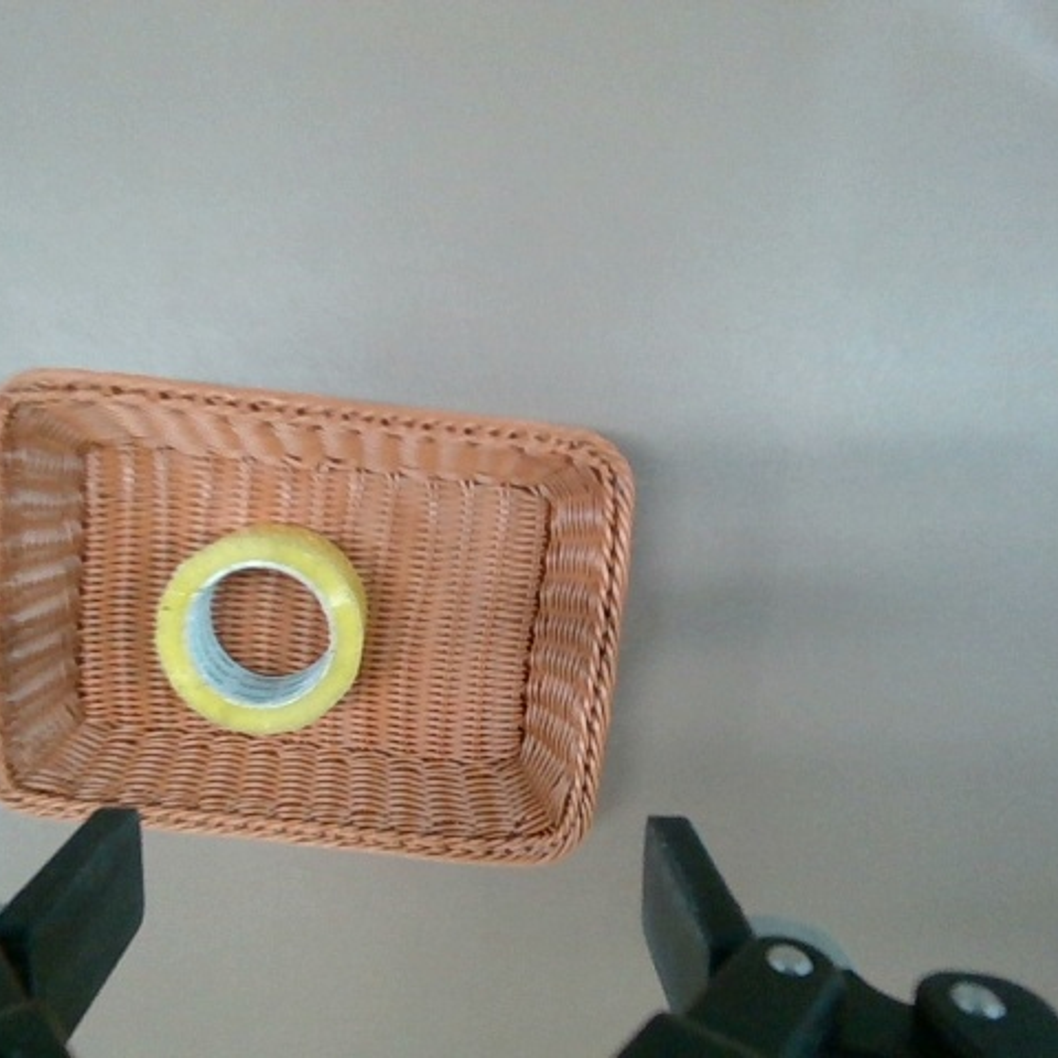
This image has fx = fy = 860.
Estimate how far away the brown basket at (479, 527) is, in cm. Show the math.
Real size ≈ 24.5 cm
Opposite edges: (268, 837), (315, 396)
Size in pixels = √((315 - 268)² + (837 - 396)²) = 443 px
Distance from the camera = focal length × real size / size in pixels = 860 × 24.5 / 443 = 47.6 cm
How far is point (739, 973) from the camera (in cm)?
10.5
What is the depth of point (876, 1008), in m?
0.10
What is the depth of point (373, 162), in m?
0.48
